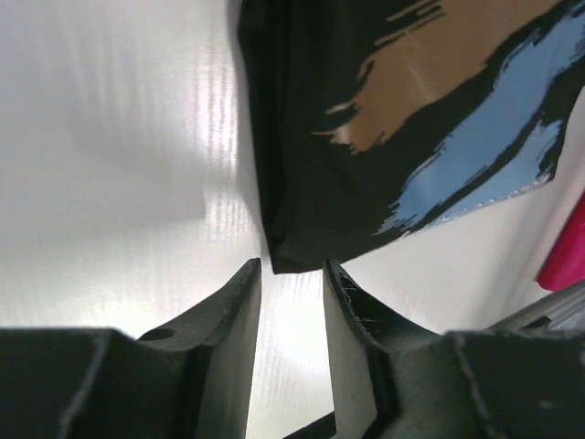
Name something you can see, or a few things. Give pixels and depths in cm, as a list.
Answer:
- black t-shirt [306,174]: 15.0 cm

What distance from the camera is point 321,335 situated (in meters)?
0.25

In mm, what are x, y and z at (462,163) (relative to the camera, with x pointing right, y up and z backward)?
(88, 29, -184)

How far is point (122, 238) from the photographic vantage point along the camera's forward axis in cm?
14.3

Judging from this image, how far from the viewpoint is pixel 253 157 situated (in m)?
0.16

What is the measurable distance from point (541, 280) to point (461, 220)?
26.0cm

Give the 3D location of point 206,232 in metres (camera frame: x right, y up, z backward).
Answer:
(-0.041, -0.007, -0.163)

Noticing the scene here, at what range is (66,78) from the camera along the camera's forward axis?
111 mm

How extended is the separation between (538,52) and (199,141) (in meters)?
0.19

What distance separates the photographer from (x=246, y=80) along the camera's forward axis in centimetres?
14.2

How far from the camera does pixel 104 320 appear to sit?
0.508ft

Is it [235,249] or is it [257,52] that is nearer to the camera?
[257,52]

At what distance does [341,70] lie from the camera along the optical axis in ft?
0.43

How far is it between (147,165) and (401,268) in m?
0.20

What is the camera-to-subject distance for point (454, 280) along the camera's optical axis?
32.5 centimetres

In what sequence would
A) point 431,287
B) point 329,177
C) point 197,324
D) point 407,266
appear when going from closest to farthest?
point 197,324, point 329,177, point 407,266, point 431,287

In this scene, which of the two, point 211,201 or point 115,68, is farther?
point 211,201

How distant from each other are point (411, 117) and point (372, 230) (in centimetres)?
5.6
